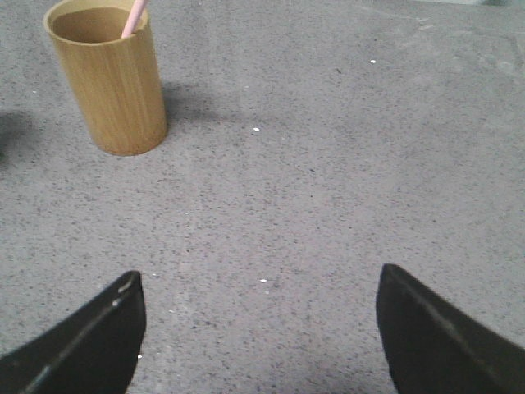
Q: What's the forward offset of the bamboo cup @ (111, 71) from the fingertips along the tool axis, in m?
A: That'd be 0.244 meters.
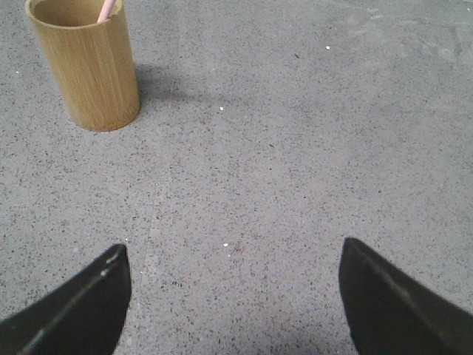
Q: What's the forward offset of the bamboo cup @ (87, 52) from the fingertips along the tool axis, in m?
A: That'd be 0.240 meters.
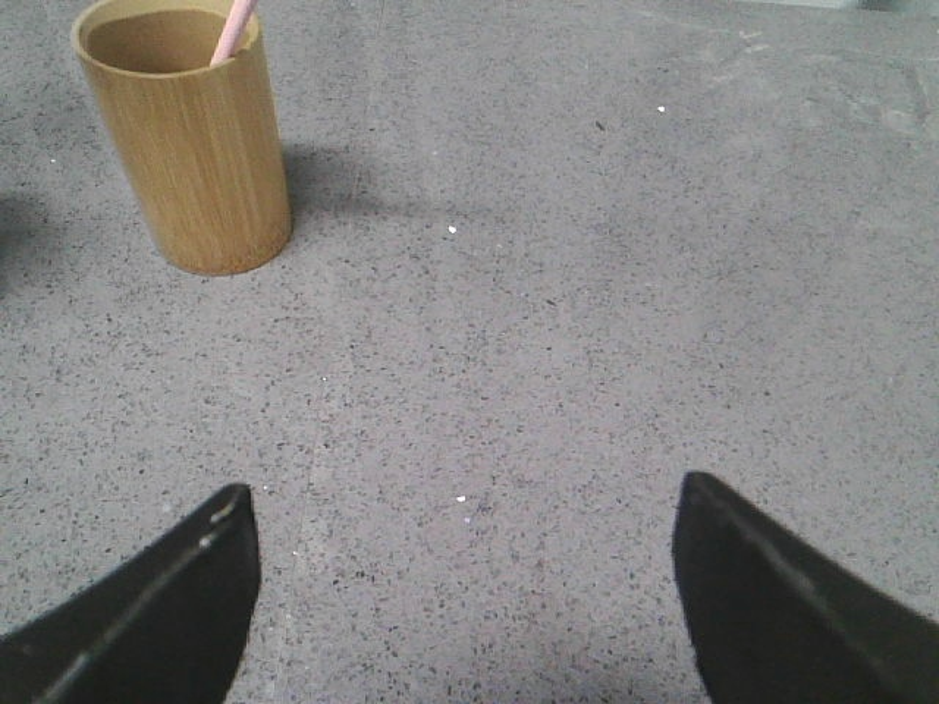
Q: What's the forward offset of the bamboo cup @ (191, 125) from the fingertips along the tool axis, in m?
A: That'd be 0.243 meters.
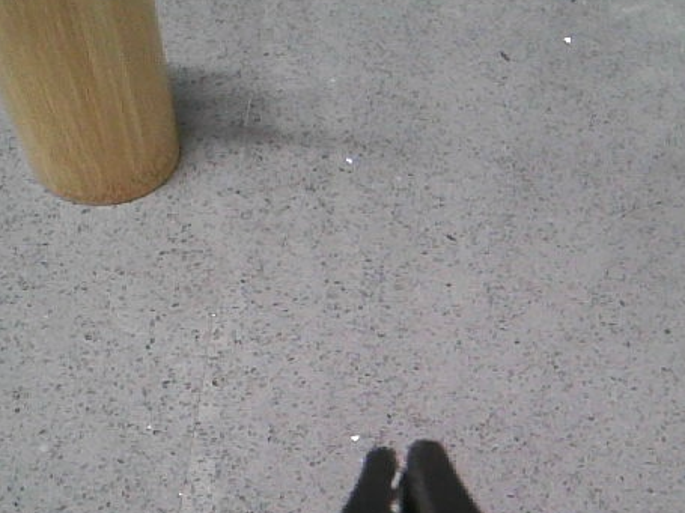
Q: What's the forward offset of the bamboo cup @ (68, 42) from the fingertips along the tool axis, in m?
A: That'd be 0.237 meters.
